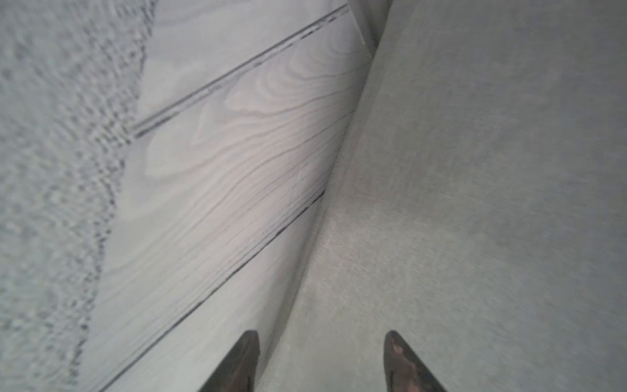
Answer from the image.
Question: Looking at this photo, is the spot at pixel [444, 209] or the spot at pixel [177, 116] farther from where the picture was taken?
Answer: The spot at pixel [444, 209].

Question: Which lies at a shorter distance from the camera: the spot at pixel [582, 106] or the spot at pixel [87, 135]?
Answer: The spot at pixel [87, 135].

Question: How far does the spot at pixel [123, 26] lie from the point of view of this shot?
Answer: 9.4 centimetres.

Question: Estimate the camera's range to the spot at pixel [519, 59].
Answer: 13.6 centimetres.

Question: Give me the depth of the spot at pixel [170, 365].
Answer: 14.8 centimetres.

Question: how far apart the spot at pixel [444, 209] and the spot at pixel [582, 106]
Answer: 8.1 centimetres.

